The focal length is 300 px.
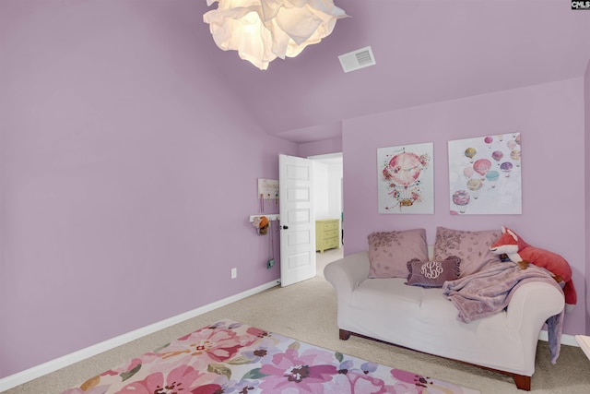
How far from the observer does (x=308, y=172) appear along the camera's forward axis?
4.80 meters

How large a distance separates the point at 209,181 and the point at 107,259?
133 centimetres

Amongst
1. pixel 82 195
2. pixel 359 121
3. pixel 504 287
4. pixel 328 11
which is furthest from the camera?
pixel 359 121

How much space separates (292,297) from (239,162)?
1.88 m

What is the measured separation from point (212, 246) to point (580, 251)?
11.6ft

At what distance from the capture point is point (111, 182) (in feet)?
8.66

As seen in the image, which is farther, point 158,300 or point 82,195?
point 158,300

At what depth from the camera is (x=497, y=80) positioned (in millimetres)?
2691

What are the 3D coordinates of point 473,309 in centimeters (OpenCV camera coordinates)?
(121, 77, 203)

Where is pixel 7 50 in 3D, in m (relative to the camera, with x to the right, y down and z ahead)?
(-1.97, -1.01, 2.05)

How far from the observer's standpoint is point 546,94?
2.61m

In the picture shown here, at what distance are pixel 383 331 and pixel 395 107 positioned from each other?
7.51 ft

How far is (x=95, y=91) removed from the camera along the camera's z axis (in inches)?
99.2

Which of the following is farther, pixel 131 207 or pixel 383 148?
pixel 383 148

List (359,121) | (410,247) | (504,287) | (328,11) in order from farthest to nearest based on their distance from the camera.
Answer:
(359,121) → (410,247) → (504,287) → (328,11)

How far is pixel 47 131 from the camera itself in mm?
2264

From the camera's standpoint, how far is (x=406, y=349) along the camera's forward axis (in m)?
2.48

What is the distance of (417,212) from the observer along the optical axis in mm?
3230

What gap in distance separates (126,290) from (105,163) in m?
1.16

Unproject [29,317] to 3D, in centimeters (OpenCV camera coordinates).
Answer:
(-193, 88, 217)

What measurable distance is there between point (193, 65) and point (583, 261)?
4.08m

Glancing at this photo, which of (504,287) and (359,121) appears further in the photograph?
(359,121)

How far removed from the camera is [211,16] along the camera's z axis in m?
1.40
